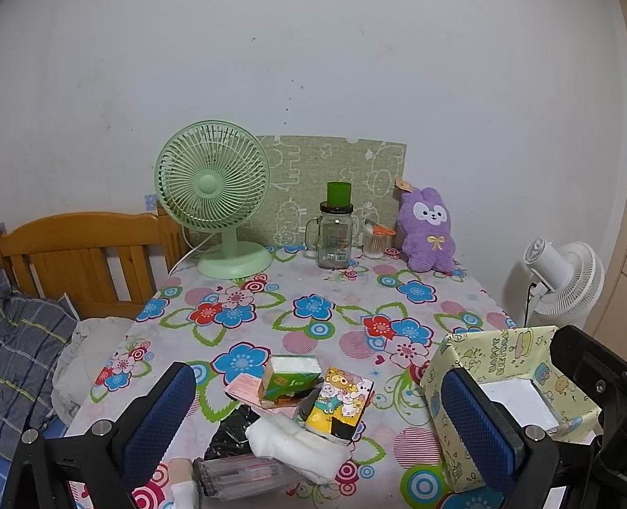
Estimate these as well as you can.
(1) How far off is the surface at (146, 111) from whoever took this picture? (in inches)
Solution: 24.5 in, roughly.
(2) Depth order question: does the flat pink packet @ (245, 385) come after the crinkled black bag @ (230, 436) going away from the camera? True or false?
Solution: True
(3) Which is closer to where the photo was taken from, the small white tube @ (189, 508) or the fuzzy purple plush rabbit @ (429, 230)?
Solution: The small white tube is closest.
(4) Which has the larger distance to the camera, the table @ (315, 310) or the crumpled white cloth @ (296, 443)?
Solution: My answer is the table.
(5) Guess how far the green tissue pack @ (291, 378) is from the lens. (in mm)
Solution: Estimated at 281 mm.
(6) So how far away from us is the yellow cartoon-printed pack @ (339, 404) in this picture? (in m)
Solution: About 0.268 m.
